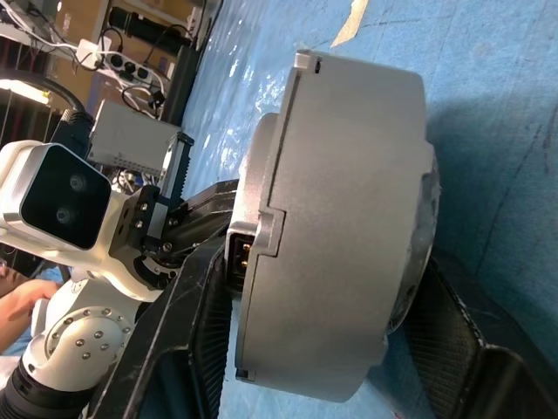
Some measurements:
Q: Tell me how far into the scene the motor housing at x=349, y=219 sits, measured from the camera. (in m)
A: 0.066
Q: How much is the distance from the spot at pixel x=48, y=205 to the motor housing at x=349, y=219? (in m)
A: 0.139
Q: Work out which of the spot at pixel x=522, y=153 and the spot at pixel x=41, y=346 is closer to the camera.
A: spot at pixel x=522, y=153
